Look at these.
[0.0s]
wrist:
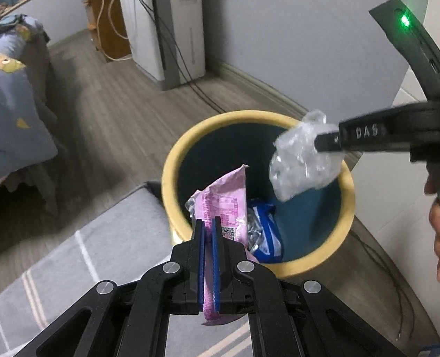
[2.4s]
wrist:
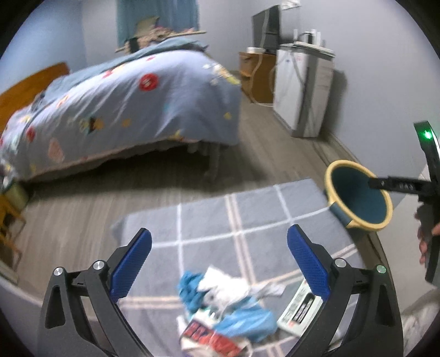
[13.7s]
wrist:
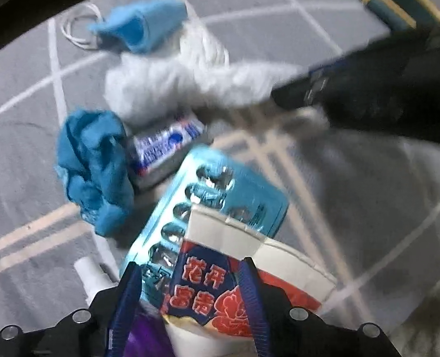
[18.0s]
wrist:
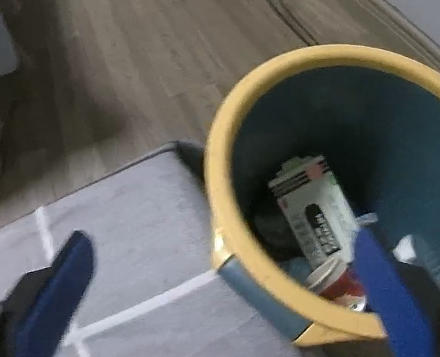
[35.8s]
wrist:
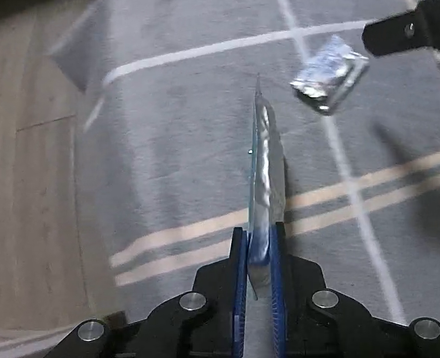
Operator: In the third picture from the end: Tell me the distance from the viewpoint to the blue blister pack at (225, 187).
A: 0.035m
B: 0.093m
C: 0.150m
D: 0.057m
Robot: C
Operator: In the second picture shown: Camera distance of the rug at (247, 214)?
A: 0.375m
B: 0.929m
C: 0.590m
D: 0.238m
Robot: A
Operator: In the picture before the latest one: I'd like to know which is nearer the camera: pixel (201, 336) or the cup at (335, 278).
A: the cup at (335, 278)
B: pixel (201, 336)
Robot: B
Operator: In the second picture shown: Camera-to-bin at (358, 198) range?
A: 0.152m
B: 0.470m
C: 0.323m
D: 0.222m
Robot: B
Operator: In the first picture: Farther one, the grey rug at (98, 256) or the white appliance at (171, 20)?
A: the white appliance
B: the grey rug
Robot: A
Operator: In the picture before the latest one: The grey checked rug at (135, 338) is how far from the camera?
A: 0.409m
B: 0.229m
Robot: B
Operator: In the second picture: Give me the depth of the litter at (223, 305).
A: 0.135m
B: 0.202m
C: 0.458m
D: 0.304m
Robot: B
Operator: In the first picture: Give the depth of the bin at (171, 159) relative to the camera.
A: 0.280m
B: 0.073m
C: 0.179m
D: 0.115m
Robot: A
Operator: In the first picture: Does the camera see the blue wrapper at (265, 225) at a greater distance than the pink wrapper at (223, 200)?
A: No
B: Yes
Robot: B
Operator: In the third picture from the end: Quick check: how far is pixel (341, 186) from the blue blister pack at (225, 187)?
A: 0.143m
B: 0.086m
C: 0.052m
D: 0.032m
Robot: B
